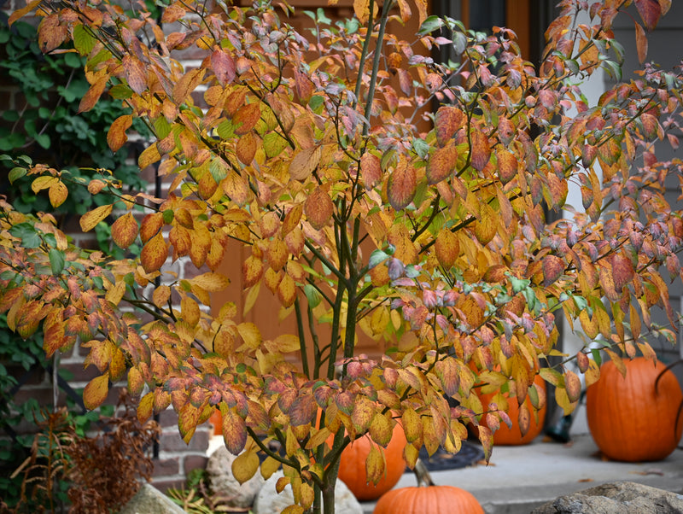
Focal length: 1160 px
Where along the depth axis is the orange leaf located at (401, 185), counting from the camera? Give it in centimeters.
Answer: 194.4 centimeters
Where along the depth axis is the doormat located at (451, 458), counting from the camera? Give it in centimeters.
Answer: 376.0 centimeters
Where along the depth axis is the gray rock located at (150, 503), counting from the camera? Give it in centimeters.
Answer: 263.1 centimeters
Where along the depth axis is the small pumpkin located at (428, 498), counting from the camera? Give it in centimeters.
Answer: 293.1 centimeters
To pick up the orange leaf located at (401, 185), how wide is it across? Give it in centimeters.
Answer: 4.5 centimeters
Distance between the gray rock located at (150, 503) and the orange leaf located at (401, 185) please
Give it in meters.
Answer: 1.103 meters
